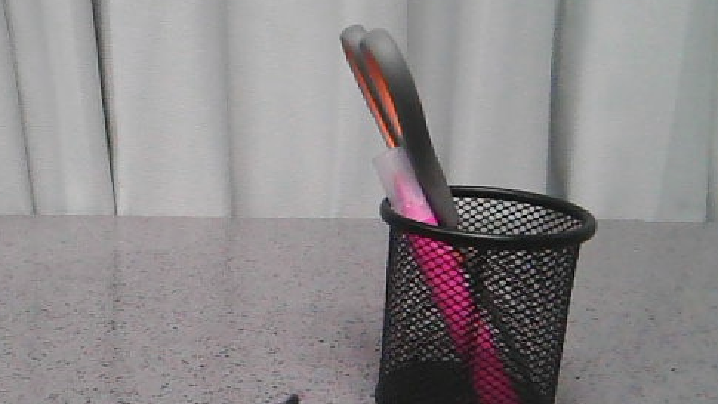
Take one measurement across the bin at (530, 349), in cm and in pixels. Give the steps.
Real size ≈ 7.3 cm
Edges: (385, 313), (564, 325)
Size in the image = √((564 - 385)² + (325 - 313)²) = 179 px
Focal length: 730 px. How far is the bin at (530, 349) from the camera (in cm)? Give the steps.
Depth = focal length × real size / size in the image = 730 × 7.3 / 179 = 29.8 cm
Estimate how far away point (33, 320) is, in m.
0.433
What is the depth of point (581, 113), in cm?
66.6
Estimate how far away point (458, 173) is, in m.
0.668
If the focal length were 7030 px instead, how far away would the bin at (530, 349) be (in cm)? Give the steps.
Depth = focal length × real size / size in the image = 7030 × 7.3 / 179 = 286.7 cm
